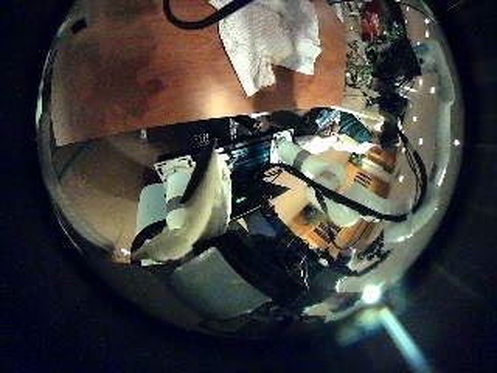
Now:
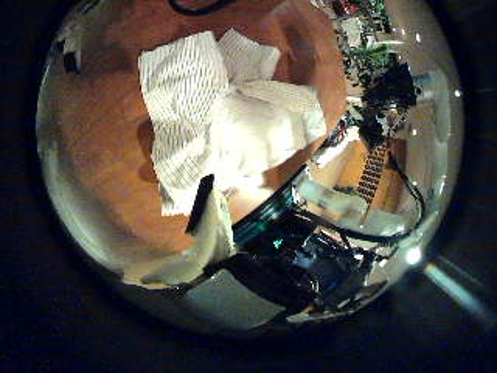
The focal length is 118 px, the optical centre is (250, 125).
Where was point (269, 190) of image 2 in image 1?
[253, 105]
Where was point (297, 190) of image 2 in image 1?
[276, 145]
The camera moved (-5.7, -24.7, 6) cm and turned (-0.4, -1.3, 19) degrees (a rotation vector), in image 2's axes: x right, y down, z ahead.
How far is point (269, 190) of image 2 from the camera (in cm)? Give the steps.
In image 1: (253, 105)
Lens distortion: too large to triangulate
Depth ≈ 30.2 cm
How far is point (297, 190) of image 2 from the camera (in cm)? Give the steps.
In image 1: (276, 145)
Lens distortion: too large to triangulate
Depth ≈ 47.4 cm
